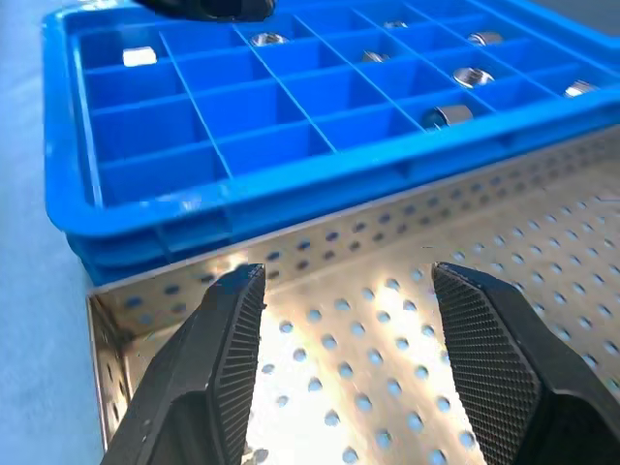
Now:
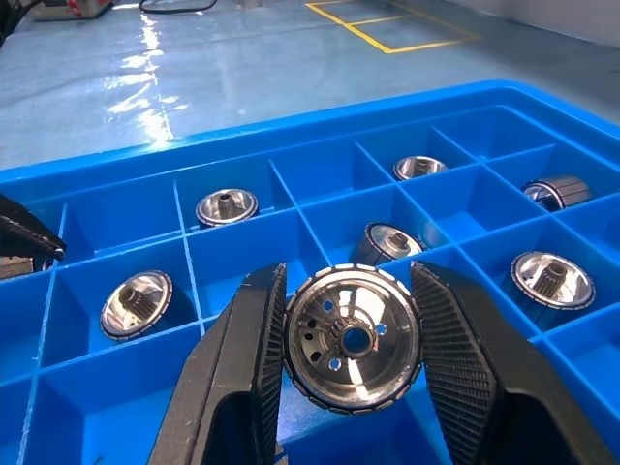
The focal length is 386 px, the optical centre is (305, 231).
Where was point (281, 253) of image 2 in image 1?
[309, 72]
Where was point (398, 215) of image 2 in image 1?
[384, 51]
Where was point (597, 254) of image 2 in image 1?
[501, 65]
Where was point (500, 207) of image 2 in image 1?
[448, 50]
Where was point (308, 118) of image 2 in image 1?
out of view
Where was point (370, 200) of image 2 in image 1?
[366, 40]
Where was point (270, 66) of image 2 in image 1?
out of view
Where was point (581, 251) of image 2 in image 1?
[493, 65]
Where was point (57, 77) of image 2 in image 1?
out of view
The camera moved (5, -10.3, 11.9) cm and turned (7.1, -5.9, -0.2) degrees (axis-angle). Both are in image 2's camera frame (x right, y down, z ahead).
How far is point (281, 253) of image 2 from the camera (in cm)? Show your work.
Match in image 1: (309, 72)
Lens distortion: small
Without the rotation = (309, 72) rotated by (-7.1, 5.9, 0.2) degrees = (348, 125)
Parallax in y = 125 - 253 = -128 px
Pixels from centre = 125 - 231 = -106 px
Depth = (focal length × move down - pixels from centre × move ahead) / parallax = (386 × (-10.3) - (-106) × 11.9) / (-128) = (-3975.8 - (-1261.4)) / (-128) = -2714.4 / (-128) = 21.2 cm
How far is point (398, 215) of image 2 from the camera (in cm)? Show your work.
Match in image 1: (384, 51)
Lens distortion: small
Without the rotation = (384, 51) rotated by (-7.1, 5.9, 0.2) degrees = (422, 103)
Parallax in y = 103 - 215 = -112 px
Pixels from centre = 103 - 231 = -128 px
Depth = (focal length × move down - pixels from centre × move ahead) / parallax = (386 × (-10.3) - (-128) × 11.9) / (-112) = (-3975.8 - (-1523.2)) / (-112) = -2452.6 / (-112) = 21.9 cm
